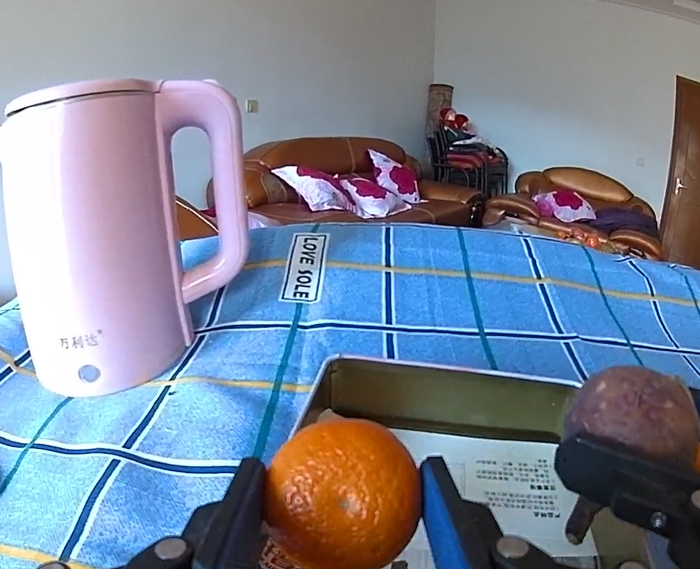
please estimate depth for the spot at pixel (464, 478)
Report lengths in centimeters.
approximately 19.6 centimeters
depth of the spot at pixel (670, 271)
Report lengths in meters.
approximately 0.423 meters
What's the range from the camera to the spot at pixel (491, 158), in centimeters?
approximately 376.7 centimeters
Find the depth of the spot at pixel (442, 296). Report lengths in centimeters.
approximately 37.0 centimeters
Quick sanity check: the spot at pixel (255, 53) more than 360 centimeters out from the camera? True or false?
false
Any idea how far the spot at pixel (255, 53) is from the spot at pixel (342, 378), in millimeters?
approximately 2827 millimeters
